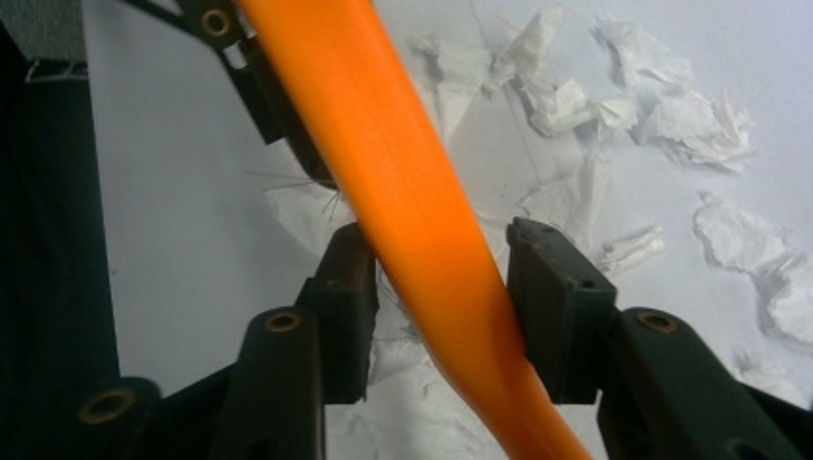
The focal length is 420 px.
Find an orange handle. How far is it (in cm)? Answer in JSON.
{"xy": [323, 35], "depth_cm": 8.0}
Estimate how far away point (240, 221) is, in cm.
18.5
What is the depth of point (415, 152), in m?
0.08
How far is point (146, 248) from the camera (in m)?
0.18
